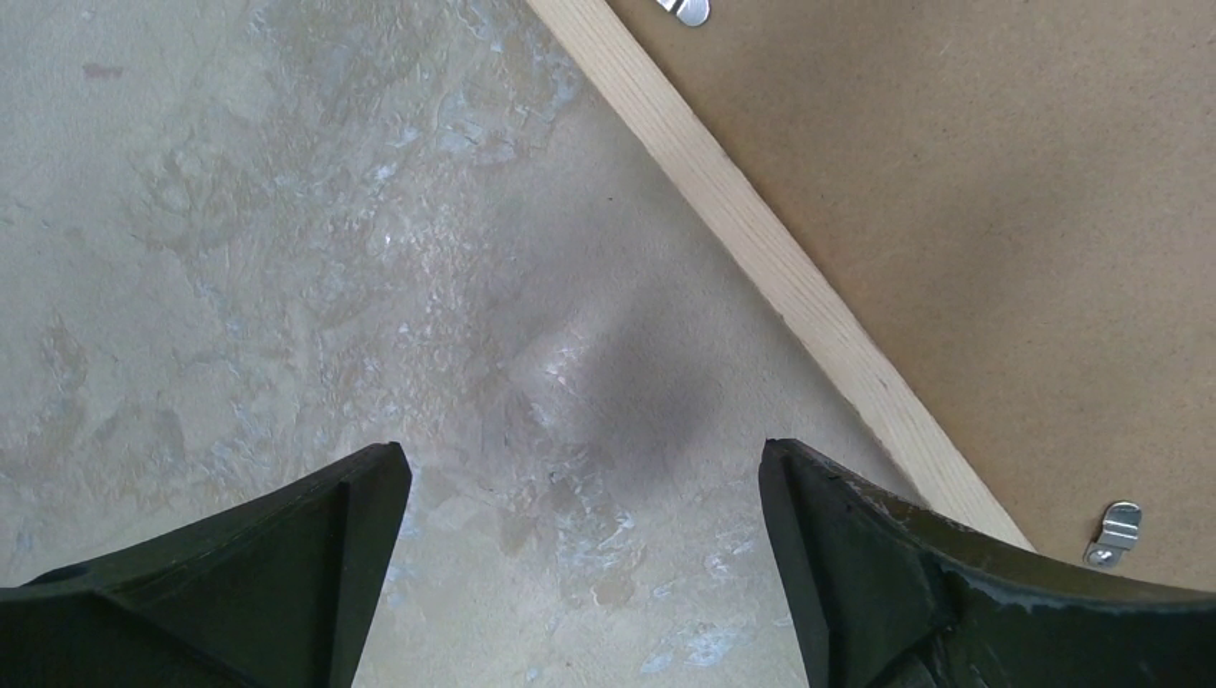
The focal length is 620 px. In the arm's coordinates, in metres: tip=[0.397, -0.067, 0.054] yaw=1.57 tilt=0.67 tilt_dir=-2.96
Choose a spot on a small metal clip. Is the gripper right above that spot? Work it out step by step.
Small metal clip: pixel (1112, 543)
Going straight down, the gripper lands at: (608, 411)
Error right in the image ~ 0.142 m
Error up in the image ~ -0.031 m
Image right, in the arm's axes = (cos(yaw), sin(yaw)) = (cos(1.57), sin(1.57)) = (0.001, 1.000)
Image up, in the arm's axes = (-sin(yaw), cos(yaw)) = (-1.000, 0.001)
Move = error right * image right + error up * image up = 0.142 * (0.001, 1.000) + (-0.031) * (-1.000, 0.001) = (0.031, 0.142) m
Target = tip + move = (0.397, -0.067) + (0.031, 0.142) = (0.428, 0.075) m
Distance to move = sqrt(0.031**2 + 0.142**2) = 0.145 m
Lined up (within 0.02 m)? 0.145 >= 0.02, so no
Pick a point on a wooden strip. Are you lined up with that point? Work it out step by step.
Wooden strip: pixel (681, 136)
Going straight down, the gripper lands at: (608, 411)
Error right in the image ~ 0.021 m
Error up in the image ~ 0.076 m
Image right, in the arm's axes = (cos(yaw), sin(yaw)) = (cos(1.57), sin(1.57)) = (0.001, 1.000)
Image up, in the arm's axes = (-sin(yaw), cos(yaw)) = (-1.000, 0.001)
Move = error right * image right + error up * image up = 0.021 * (0.001, 1.000) + 0.076 * (-1.000, 0.001) = (-0.076, 0.021) m
Target = tip + move = (0.397, -0.067) + (-0.076, 0.021) = (0.321, -0.046) m
Distance to move = sqrt((-0.076)**2 + 0.021**2) = 0.079 m
Lined up (within 0.02 m)? 0.079 >= 0.02, so no
